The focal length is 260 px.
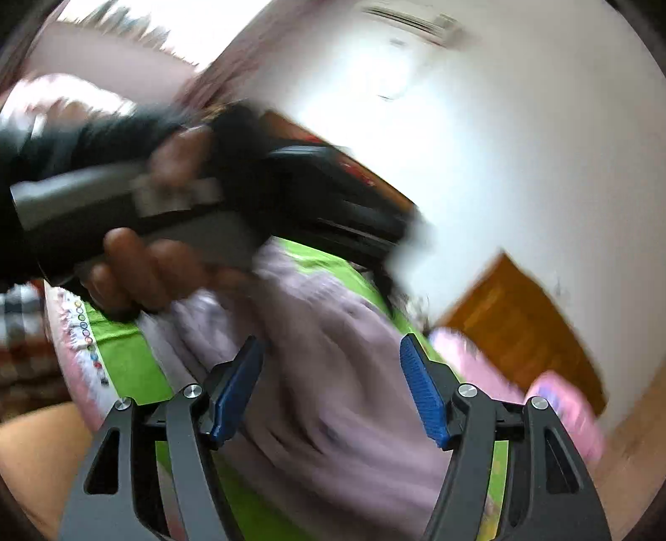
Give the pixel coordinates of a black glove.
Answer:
(238, 148)

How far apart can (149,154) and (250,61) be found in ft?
8.566

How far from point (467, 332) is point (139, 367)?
5.317 ft

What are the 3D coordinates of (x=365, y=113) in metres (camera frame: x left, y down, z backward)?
(-0.241, -1.189, -1.692)

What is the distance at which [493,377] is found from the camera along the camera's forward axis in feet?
3.692

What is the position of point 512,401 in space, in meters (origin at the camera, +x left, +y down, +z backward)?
(-0.976, 0.705, -1.019)

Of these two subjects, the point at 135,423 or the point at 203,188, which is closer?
the point at 135,423

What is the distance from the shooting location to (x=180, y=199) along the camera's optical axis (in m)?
0.091

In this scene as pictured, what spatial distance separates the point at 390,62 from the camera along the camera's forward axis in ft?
5.114

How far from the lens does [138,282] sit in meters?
0.081

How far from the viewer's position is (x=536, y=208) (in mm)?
1322

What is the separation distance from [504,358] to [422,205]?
3.722 feet

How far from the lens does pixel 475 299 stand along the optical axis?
4.672 ft

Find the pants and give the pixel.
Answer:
[333, 334]

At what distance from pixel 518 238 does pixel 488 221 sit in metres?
0.247

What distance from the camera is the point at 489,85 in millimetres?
1323

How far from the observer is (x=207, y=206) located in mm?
100

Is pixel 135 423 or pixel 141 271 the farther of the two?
pixel 141 271

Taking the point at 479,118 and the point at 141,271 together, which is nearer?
the point at 141,271
